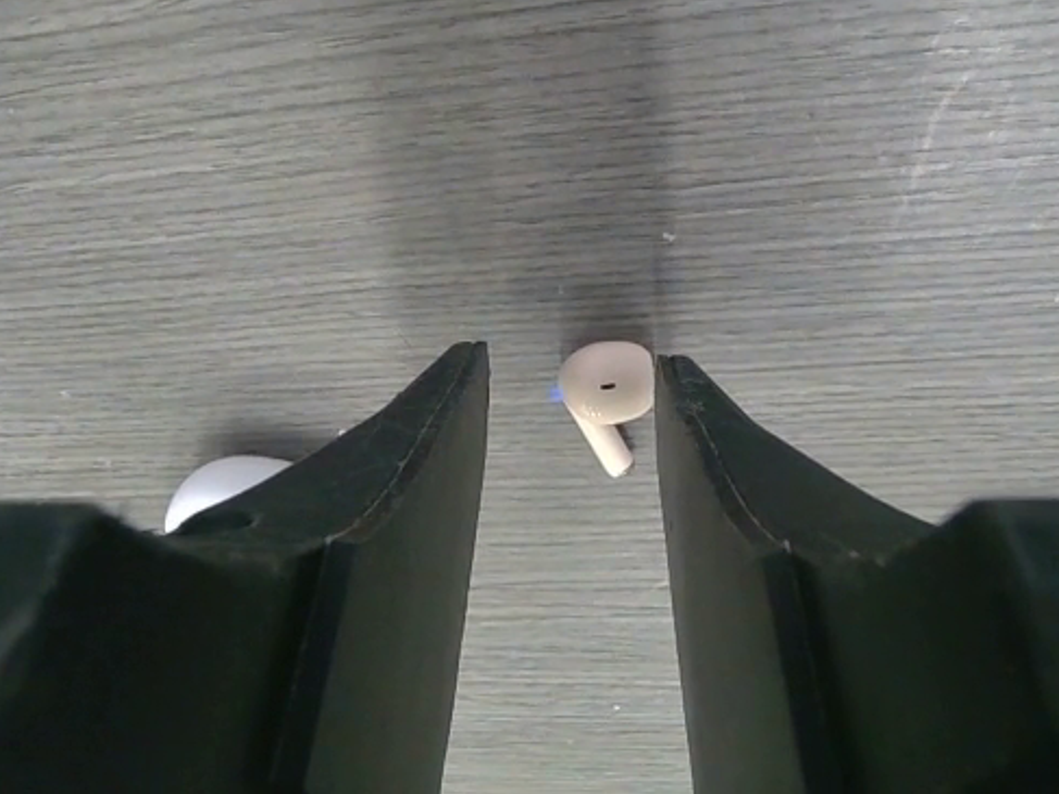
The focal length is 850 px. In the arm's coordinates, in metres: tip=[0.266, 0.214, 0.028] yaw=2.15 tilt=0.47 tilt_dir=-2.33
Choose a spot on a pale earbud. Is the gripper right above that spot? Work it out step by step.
Pale earbud: pixel (607, 375)
Where the gripper would land: (572, 359)
Error right in the image ≈ 0.007 m
Error up in the image ≈ -0.002 m
Image right, in the arm's axes = (cos(yaw), sin(yaw)) = (cos(2.15), sin(2.15)) = (-0.547, 0.837)
Image up, in the arm's axes = (-sin(yaw), cos(yaw)) = (-0.837, -0.547)
Move = error right × image right + error up × image up = 0.007 × (-0.547, 0.837) + (-0.002) × (-0.837, -0.547) = (-0.002, 0.007) m
Target = tip + move = (0.266, 0.214) + (-0.002, 0.007) = (0.264, 0.221) m
Length of the move = √((-0.002)² + 0.007²) = 0.007 m
Lined up (within 0.02 m)? 0.007 < 0.02, so yes
